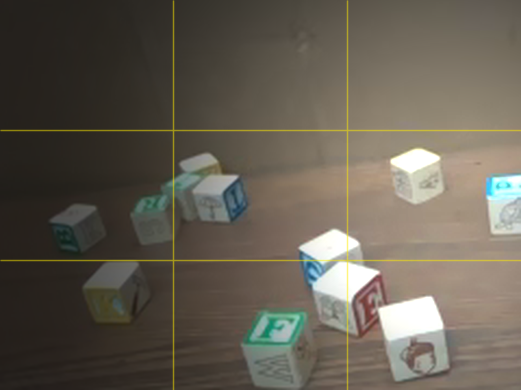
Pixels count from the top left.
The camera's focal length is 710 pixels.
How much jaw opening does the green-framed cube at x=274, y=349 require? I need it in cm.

3.9

